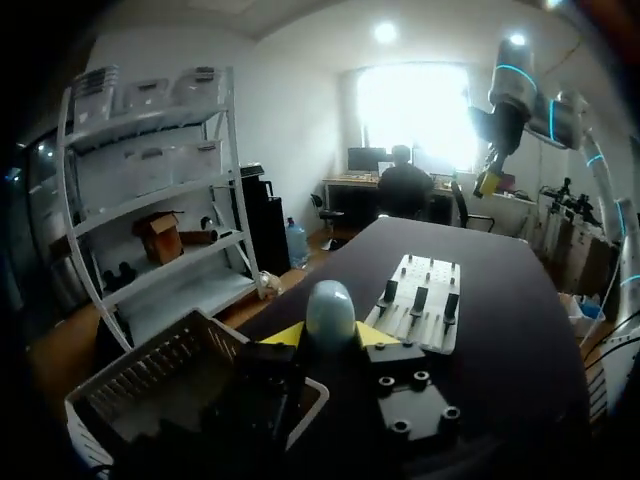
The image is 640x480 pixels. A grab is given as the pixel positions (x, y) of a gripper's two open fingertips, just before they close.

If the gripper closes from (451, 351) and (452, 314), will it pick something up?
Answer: No

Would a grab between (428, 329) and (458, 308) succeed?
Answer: No

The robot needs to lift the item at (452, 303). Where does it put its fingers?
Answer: [[436, 316], [458, 321]]

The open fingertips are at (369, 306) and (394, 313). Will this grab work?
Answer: Yes

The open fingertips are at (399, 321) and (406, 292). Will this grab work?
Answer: No

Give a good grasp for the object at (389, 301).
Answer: [[376, 294], [401, 302]]

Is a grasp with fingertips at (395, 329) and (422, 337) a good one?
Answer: No

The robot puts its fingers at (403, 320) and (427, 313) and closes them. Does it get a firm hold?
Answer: No

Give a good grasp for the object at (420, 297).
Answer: [[406, 310], [427, 315]]

